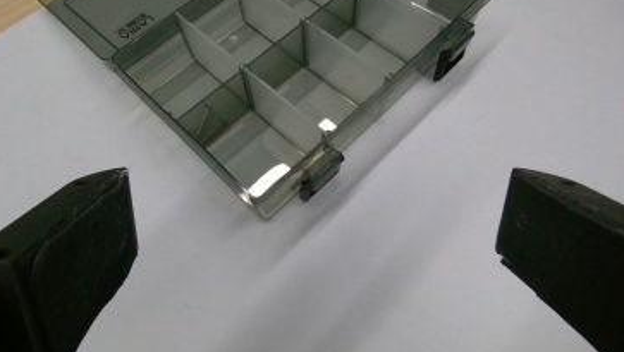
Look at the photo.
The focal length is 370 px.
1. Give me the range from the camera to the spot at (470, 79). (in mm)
I'd estimate 249 mm.
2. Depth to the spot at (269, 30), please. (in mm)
256 mm from the camera.
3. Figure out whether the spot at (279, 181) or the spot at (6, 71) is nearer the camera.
The spot at (279, 181) is the nearer one.
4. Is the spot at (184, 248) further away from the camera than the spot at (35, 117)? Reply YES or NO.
NO.
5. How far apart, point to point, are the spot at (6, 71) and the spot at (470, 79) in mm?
Just about 326 mm.
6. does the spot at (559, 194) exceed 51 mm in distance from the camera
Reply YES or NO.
YES.
